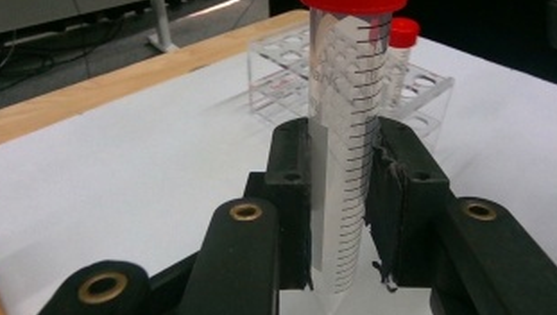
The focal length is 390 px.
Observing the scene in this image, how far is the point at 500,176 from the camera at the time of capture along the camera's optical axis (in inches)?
12.06

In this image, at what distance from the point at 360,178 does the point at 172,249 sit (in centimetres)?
20.0

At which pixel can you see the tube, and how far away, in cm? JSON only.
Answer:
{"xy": [350, 93], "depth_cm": 7.2}

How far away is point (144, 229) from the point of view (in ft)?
0.889

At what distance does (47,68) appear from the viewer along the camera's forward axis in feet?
5.561

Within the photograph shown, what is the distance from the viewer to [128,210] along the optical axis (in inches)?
11.22

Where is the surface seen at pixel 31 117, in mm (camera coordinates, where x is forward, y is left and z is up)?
(406, 249, 41)

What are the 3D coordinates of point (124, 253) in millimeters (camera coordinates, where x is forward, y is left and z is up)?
(257, 98, -61)

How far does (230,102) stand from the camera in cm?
39.1

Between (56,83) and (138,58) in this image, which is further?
(138,58)

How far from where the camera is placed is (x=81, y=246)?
262 millimetres

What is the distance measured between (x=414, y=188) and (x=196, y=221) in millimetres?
224

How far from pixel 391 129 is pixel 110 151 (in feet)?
0.971

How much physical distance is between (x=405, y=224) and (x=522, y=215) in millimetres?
255

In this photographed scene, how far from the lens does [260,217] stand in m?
0.069

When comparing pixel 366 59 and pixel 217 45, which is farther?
pixel 217 45

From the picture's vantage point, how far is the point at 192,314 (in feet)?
0.163

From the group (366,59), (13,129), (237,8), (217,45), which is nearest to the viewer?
(366,59)
